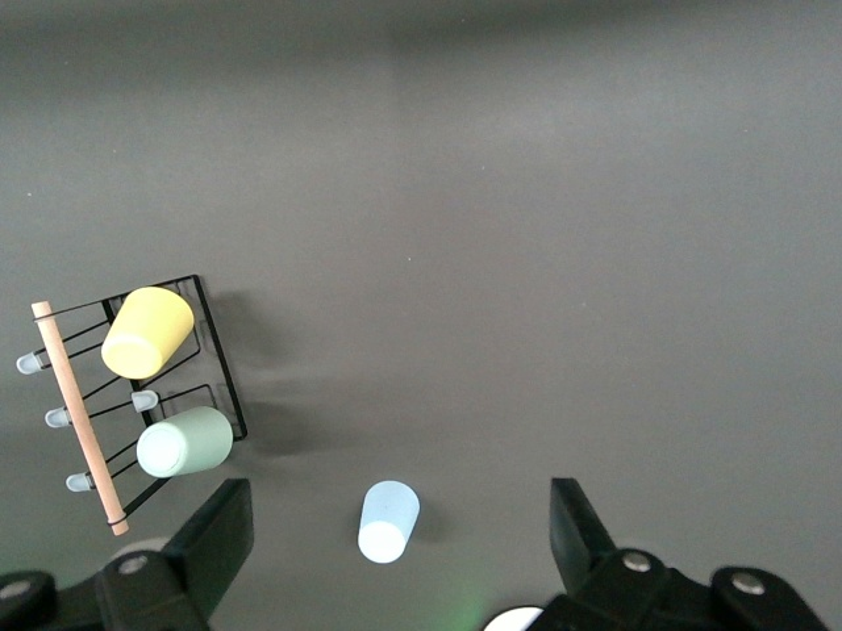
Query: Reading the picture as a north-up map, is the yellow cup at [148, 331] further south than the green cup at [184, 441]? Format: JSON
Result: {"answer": "no"}
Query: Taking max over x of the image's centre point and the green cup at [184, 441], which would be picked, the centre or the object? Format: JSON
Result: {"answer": "the centre"}
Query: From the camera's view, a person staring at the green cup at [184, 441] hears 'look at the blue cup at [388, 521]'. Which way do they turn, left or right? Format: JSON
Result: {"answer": "right"}
